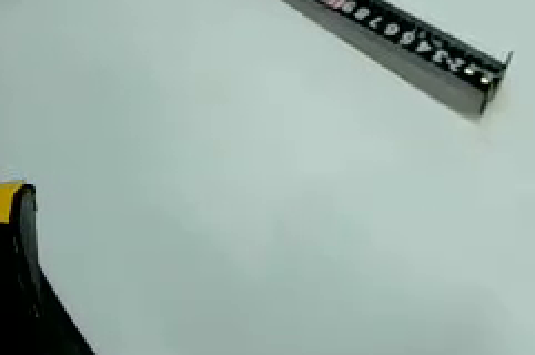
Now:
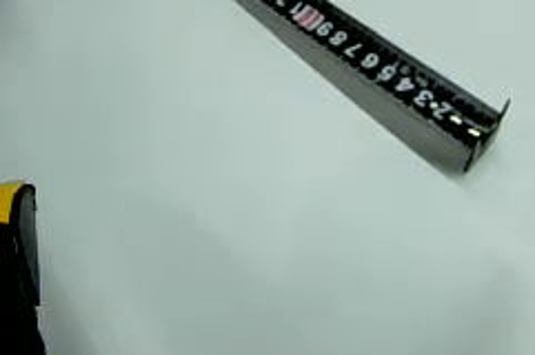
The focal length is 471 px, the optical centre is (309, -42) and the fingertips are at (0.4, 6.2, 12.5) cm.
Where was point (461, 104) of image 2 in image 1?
[471, 58]
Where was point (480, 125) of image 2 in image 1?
[490, 73]
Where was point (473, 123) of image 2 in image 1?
[485, 71]
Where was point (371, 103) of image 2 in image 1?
[394, 63]
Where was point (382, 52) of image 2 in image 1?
[401, 22]
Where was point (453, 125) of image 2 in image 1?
[467, 75]
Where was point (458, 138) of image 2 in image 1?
[473, 85]
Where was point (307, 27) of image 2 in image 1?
[333, 6]
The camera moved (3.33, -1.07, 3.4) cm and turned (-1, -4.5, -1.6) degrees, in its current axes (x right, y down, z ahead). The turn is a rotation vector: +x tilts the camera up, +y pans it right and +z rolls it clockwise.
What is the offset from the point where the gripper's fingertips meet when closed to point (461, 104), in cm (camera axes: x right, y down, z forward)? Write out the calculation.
Match in image 1: (471, 58)
Lens distortion: noticeable, but triangulation still works here
Without the rotation = (471, 58) rotated by (1, 4.5, 1.6) degrees = (510, 57)
Disparity in x = 510 - 461 = 49 px
Pixels from centre = 510 - 309 = 201 px
Depth = (focal length * move right - pixels from centre * move ahead) / disparity = (471 * 3.33 - 201 * 3.4) / 49 = (1568.43 - 683.4) / 49 = 885.03 / 49 = 18.1 cm
Right of the camera ≈ 6.3 cm
Down from the camera ≈ 6.0 cm
From the fingertips = (right, down, depth) - fingertips = (6.3, 6.0, 18.1) - (0.4, 6.2, 12.5) = (5.9, -0.2, 5.6) cm
Between the fingers? no
